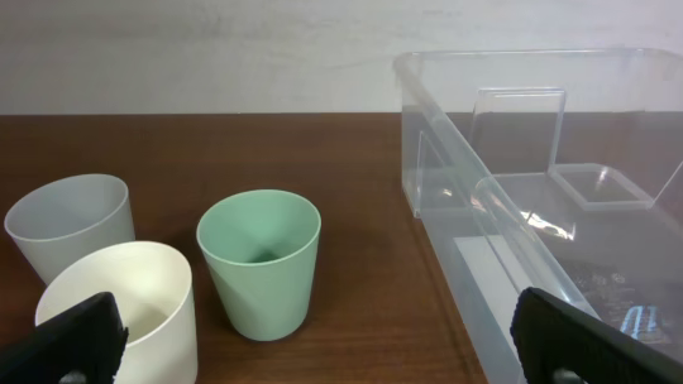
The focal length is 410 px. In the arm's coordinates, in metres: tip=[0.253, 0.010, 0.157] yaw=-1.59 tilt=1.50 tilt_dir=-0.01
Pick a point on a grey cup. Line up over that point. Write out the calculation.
Grey cup: pixel (70, 220)
Going straight down, the gripper lands: below the picture
Gap right in the picture ~ -0.198 m
Gap up in the picture ~ 0.188 m
Picture right, in the arm's axes = (cos(yaw), sin(yaw)) = (cos(-1.59), sin(-1.59)) = (-0.019, -1.000)
Picture up, in the arm's axes = (-sin(yaw), cos(yaw)) = (1.000, -0.019)
Move = gap right * picture right + gap up * picture up = -0.198 * (-0.019, -1.000) + 0.188 * (1.000, -0.019) = (0.192, 0.194) m
Target = tip + move = (0.253, 0.010) + (0.192, 0.194) = (0.445, 0.204) m
Length of the move = sqrt(0.192**2 + 0.194**2) = 0.273 m
Lined up already (within 0.02 m)? 0.273 >= 0.02, so no
